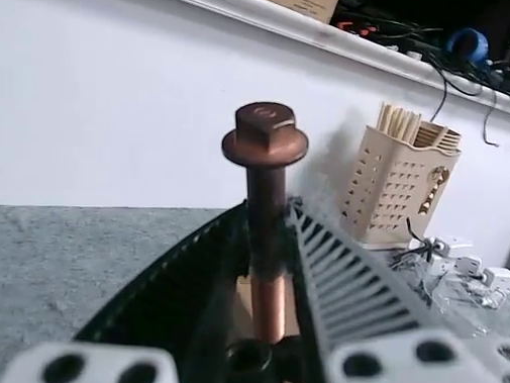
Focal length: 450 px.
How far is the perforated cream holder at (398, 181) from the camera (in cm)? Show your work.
True size ≈ 15.1 cm
Edges: (378, 246), (411, 145)
Size in the image = sqrt((411 - 378)^2 + (246 - 145)^2) = 106 px
Depth = focal length * true size / size in the image = 450 * 15.1 / 106 = 64.1 cm
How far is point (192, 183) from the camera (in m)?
0.559
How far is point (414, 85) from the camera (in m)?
0.730
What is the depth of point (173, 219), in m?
0.525
